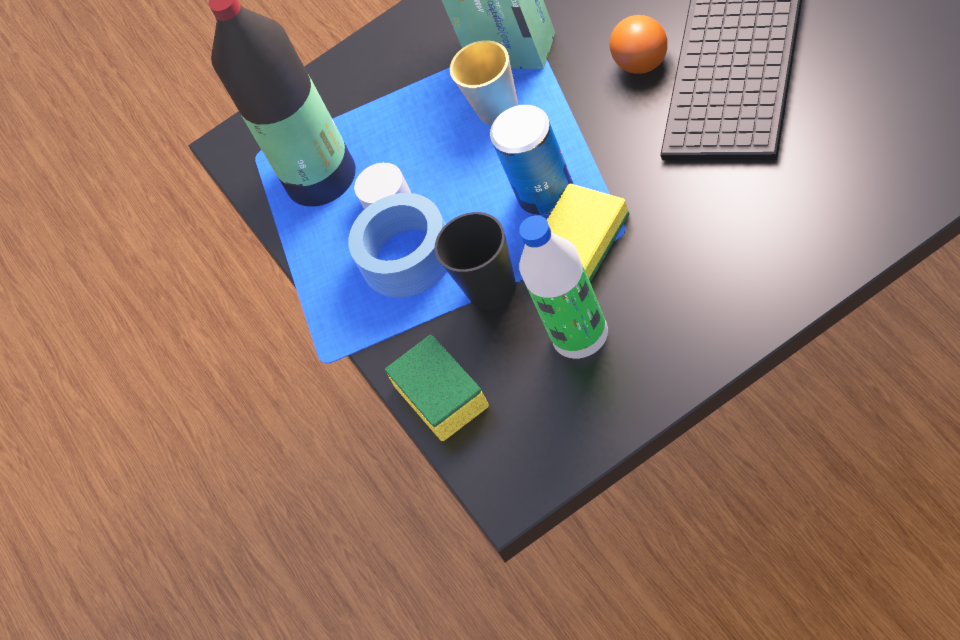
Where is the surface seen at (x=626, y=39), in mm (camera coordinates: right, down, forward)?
(166, -318, 2265)

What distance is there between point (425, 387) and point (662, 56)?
1.606ft

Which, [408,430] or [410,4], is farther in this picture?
[410,4]

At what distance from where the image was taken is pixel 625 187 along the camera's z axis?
222.8 cm

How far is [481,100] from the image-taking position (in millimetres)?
2283

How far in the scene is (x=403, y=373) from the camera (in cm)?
212.6

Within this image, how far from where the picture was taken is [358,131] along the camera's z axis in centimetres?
238.5

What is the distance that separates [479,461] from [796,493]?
83.9cm

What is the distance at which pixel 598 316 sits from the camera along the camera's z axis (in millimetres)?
2092

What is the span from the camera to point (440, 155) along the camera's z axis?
7.636 ft

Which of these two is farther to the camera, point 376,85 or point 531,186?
point 376,85

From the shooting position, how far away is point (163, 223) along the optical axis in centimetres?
340.4

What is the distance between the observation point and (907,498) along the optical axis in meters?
2.737

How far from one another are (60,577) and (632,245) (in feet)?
4.210

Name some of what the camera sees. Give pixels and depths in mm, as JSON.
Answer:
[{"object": "cup", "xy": [485, 78], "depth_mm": 2334}]

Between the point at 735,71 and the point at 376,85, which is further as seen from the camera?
the point at 376,85

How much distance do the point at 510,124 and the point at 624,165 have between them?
0.524ft

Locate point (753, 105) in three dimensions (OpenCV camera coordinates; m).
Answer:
(0.304, -0.239, 2.223)
